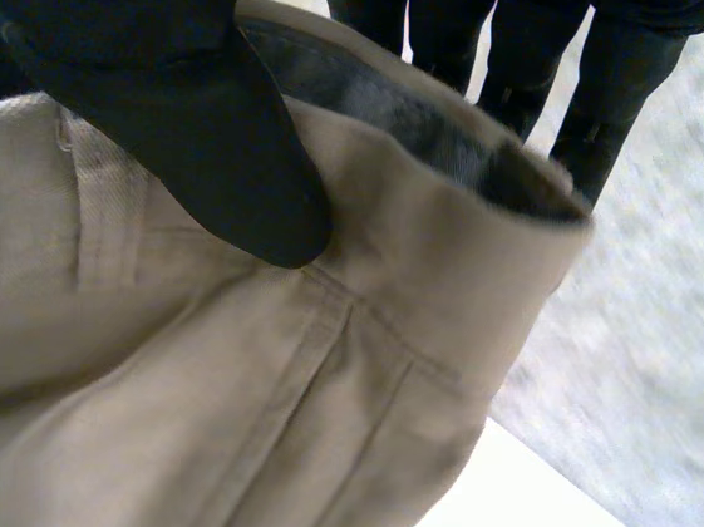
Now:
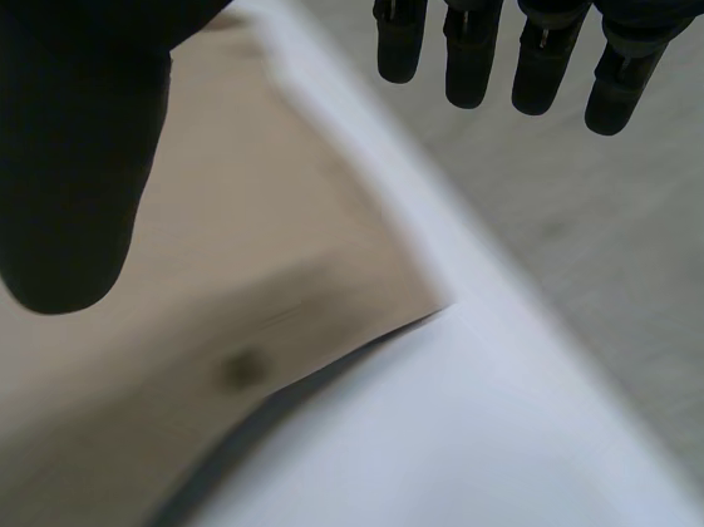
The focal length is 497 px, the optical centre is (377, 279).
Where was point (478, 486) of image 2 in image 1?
out of view
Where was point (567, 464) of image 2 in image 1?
out of view
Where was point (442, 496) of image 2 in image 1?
out of view
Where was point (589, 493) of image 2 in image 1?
out of view
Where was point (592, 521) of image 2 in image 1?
out of view
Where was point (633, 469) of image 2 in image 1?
out of view
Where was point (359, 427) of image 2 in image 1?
out of view
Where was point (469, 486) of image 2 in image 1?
out of view
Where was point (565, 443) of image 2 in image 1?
out of view
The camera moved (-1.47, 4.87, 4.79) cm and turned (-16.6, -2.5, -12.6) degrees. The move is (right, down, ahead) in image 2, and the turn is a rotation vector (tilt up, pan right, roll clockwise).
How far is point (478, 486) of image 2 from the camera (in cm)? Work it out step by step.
In image 1: out of view, so can't triangulate
Depth ≈ 33.6 cm
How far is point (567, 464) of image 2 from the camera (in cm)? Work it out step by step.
In image 1: out of view, so can't triangulate
Depth ≈ 41.9 cm
